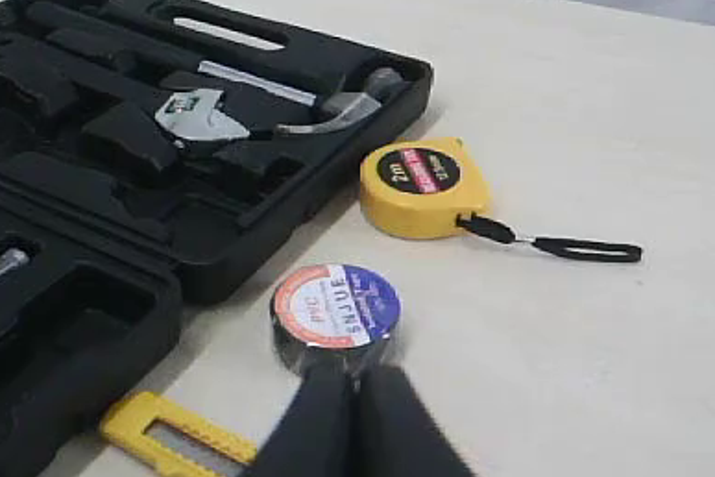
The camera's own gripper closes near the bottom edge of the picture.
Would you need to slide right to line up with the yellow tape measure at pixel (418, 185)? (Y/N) Y.
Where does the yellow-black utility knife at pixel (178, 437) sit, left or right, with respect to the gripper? Left.
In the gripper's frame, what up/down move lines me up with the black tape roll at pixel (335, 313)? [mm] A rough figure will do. Down 99 mm.
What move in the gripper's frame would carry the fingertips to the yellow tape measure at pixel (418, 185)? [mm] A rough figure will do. Right 46 mm, then down 75 mm, then forward 320 mm.
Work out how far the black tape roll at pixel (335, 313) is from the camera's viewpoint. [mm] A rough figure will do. 371 mm.
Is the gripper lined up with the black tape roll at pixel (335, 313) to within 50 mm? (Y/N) N.
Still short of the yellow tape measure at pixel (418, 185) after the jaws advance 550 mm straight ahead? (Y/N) N.
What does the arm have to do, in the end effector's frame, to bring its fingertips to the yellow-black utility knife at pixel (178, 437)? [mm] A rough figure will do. Left 55 mm, then down 127 mm, then forward 188 mm.
